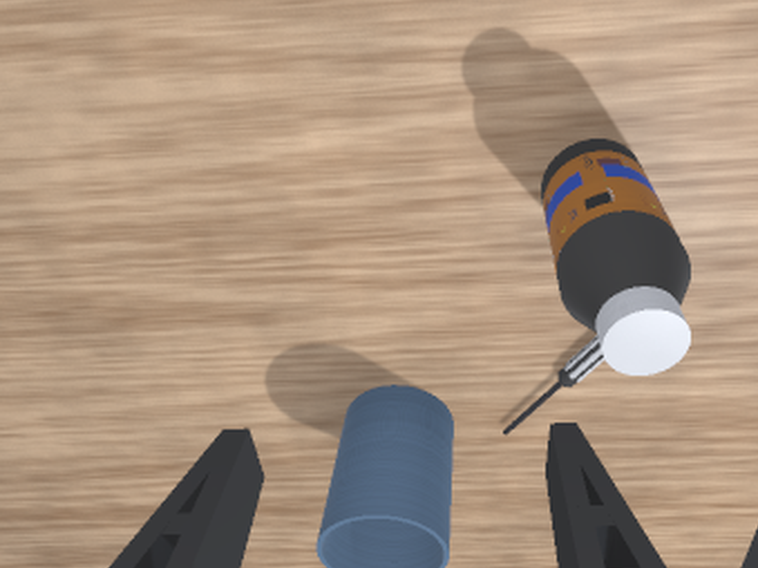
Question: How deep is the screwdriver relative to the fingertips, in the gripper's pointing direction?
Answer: 0.202 m

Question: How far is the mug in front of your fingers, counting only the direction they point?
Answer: 0.142 m

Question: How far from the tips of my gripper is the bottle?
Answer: 0.140 m

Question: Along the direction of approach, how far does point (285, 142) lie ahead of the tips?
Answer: 0.215 m

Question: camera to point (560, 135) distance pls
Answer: 0.286 m

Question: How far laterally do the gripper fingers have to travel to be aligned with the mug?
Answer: left 0.028 m

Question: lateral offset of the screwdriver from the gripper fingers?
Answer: right 0.076 m

